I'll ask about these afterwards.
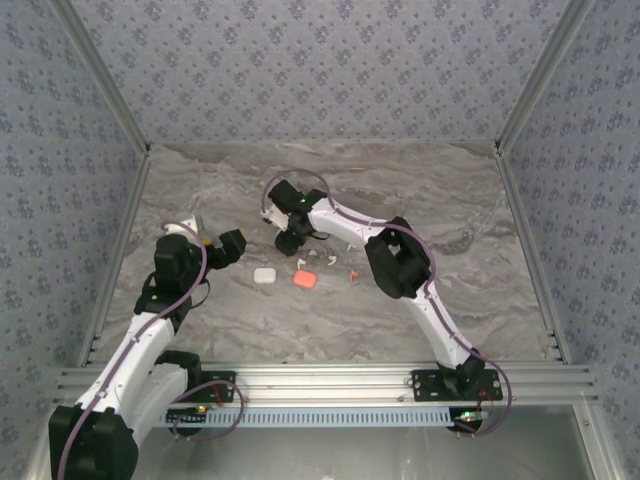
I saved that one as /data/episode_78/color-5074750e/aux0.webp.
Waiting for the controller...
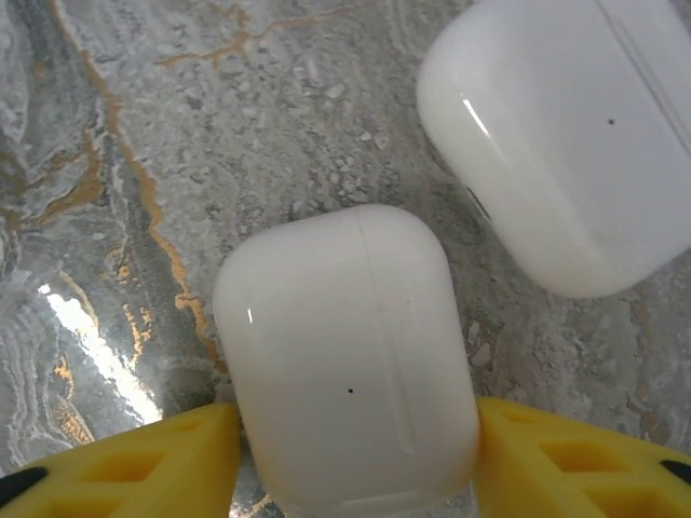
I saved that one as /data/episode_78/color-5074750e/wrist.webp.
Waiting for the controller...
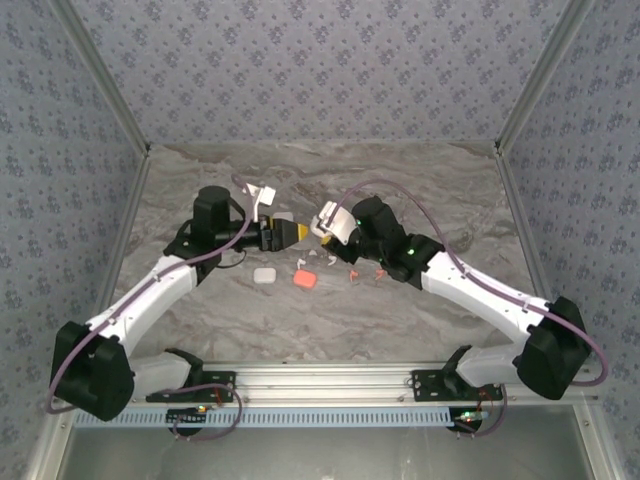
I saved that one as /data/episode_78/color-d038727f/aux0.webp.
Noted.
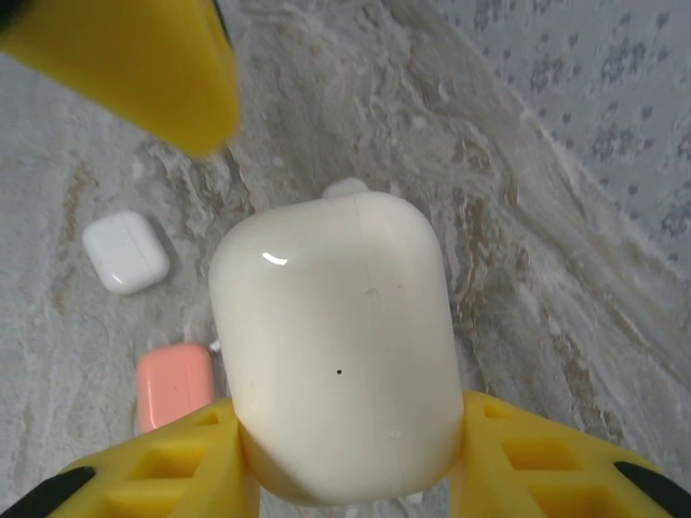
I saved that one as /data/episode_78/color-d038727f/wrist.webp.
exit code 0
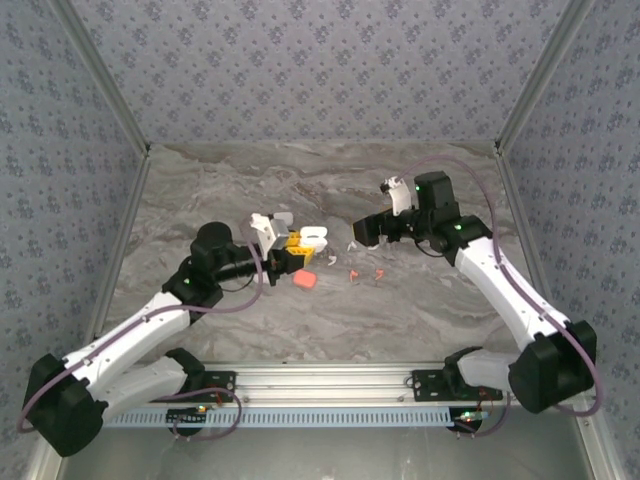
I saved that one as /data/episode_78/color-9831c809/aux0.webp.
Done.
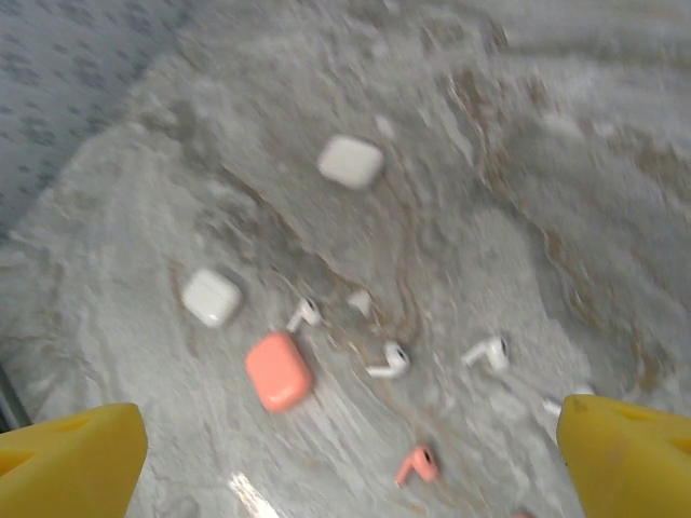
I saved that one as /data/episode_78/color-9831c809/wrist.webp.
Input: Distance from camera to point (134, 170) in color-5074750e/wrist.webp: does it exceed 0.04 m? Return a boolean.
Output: true
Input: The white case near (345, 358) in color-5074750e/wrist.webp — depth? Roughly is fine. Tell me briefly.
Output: I'd estimate 0.07 m.
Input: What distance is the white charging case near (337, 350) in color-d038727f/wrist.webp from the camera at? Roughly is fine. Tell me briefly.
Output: Estimated at 0.07 m.
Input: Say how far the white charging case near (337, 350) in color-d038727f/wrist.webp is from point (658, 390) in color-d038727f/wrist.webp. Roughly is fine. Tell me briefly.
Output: Roughly 0.43 m in a straight line.
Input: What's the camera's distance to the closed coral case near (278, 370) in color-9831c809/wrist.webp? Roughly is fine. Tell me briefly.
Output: It's roughly 0.33 m from the lens.
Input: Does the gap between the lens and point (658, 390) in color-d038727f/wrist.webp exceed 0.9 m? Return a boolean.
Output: false
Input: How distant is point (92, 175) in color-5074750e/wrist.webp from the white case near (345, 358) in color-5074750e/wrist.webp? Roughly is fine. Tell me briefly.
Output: About 0.06 m, straight-line.
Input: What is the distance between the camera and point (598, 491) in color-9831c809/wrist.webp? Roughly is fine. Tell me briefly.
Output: Looks like 0.08 m.
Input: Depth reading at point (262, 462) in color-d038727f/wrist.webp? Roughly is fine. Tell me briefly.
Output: It's 0.08 m away.
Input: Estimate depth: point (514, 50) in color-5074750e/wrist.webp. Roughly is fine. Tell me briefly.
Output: About 0.07 m.
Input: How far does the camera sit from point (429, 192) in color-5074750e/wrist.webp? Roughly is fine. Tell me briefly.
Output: About 0.09 m from the camera.
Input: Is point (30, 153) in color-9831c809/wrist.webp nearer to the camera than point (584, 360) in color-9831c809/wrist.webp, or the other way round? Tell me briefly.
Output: Point (584, 360) in color-9831c809/wrist.webp, by the look of it.
